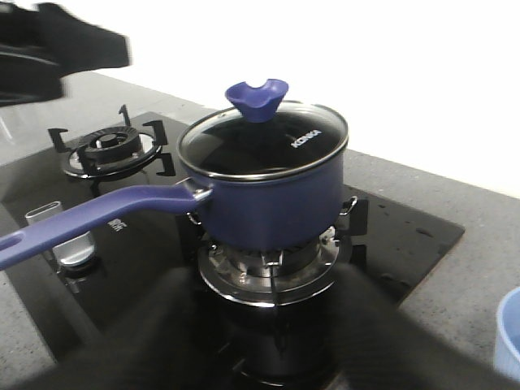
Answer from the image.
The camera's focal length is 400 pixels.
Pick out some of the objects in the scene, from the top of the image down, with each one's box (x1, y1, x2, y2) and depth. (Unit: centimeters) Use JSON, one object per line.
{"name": "blue saucepan", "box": [0, 79, 349, 269], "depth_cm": 33.2}
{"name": "black gas stove", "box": [2, 106, 464, 388], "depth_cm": 43.3}

